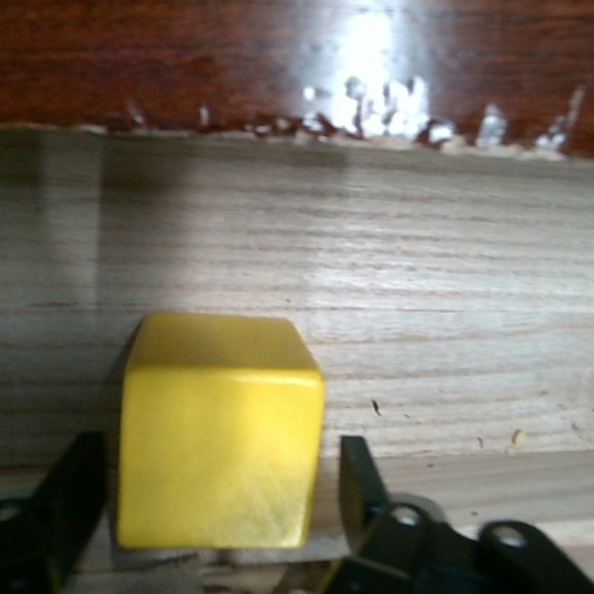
the yellow block fingertip range: 49 mm
